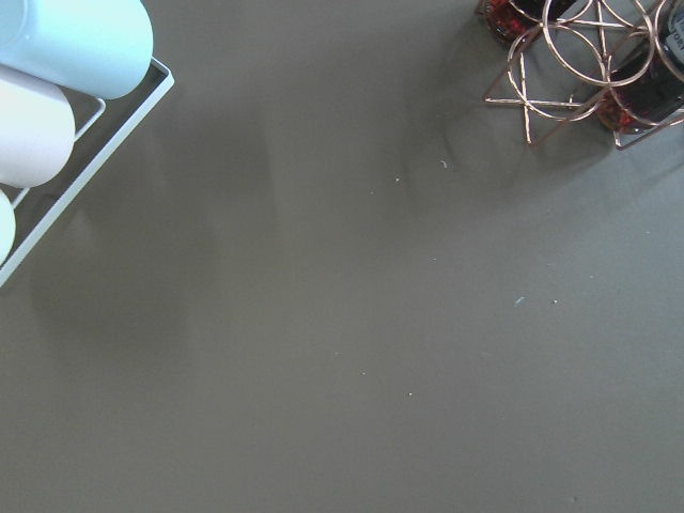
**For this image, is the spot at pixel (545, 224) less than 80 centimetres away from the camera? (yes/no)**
Yes

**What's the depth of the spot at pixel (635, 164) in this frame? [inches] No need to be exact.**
Close to 18 inches.

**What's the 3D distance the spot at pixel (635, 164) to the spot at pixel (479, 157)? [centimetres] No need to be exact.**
Roughly 15 centimetres.

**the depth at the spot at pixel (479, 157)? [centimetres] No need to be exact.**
The depth is 45 centimetres.

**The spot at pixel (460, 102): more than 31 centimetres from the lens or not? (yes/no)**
Yes

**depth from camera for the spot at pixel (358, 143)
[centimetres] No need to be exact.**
It's about 44 centimetres away.

